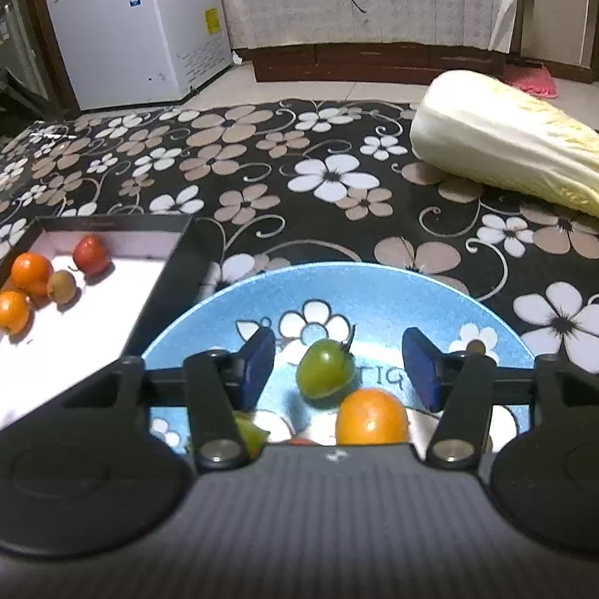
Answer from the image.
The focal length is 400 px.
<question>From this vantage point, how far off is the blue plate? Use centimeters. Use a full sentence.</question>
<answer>The camera's distance to the blue plate comes out to 21.7 centimeters.</answer>
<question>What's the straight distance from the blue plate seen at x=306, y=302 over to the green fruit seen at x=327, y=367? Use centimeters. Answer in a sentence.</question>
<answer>The vector from the blue plate seen at x=306, y=302 to the green fruit seen at x=327, y=367 has a length of 5.6 centimeters.</answer>
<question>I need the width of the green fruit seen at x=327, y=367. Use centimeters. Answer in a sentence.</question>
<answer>The true width of the green fruit seen at x=327, y=367 is 2.7 centimeters.</answer>
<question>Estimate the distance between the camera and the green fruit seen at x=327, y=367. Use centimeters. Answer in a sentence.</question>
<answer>The camera sees the green fruit seen at x=327, y=367 at a depth of 16.7 centimeters.</answer>
